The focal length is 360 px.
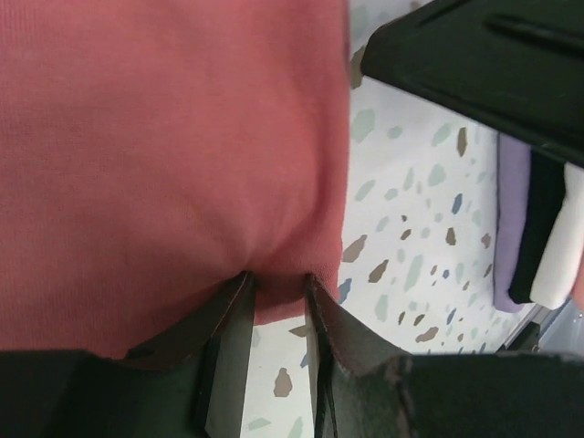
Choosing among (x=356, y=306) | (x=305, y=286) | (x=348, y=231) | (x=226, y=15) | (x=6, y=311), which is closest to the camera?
(x=6, y=311)

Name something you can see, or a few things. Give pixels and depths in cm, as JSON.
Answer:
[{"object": "dusty red t-shirt", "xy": [164, 137], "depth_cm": 11.0}]

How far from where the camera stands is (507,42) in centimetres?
9.4

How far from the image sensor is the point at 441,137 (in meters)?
0.228

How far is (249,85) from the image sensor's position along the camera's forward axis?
4.96 inches

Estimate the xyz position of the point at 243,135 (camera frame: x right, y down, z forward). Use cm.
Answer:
(-2.0, -3.1, 12.9)

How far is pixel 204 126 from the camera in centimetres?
11.9

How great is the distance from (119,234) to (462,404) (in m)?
0.104

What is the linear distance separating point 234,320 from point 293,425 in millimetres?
147

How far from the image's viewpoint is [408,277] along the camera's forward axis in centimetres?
24.7

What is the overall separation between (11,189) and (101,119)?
0.095 feet

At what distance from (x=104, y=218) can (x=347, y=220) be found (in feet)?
0.403

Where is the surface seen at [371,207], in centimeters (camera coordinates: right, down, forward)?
(4.2, -0.8, 20.4)

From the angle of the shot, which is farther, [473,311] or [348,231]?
[473,311]

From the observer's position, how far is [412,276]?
25.0 cm

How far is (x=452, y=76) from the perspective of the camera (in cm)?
10.2

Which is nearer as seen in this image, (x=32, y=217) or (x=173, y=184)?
(x=32, y=217)

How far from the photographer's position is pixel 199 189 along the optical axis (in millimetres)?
122
